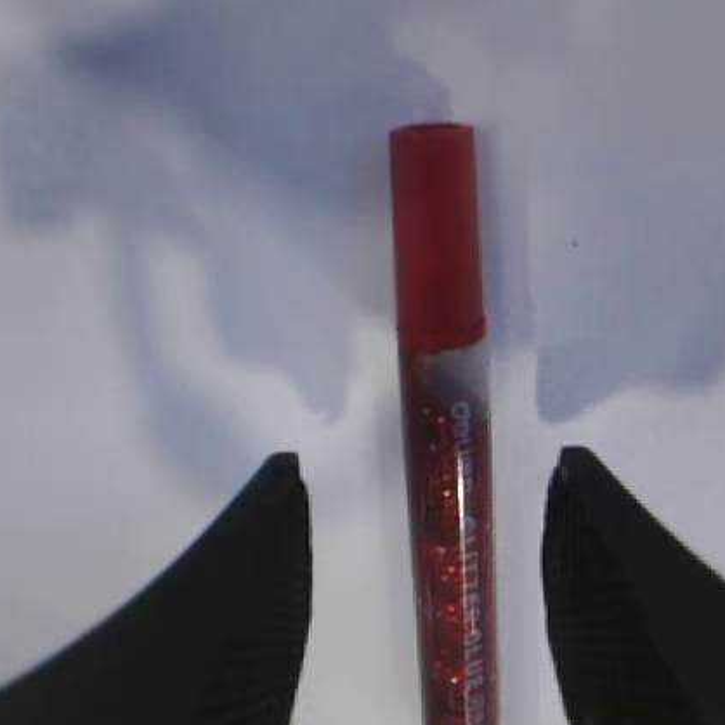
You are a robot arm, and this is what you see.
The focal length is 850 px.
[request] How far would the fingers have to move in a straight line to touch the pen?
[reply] The fingertips are 1.3 centimeters from the pen.
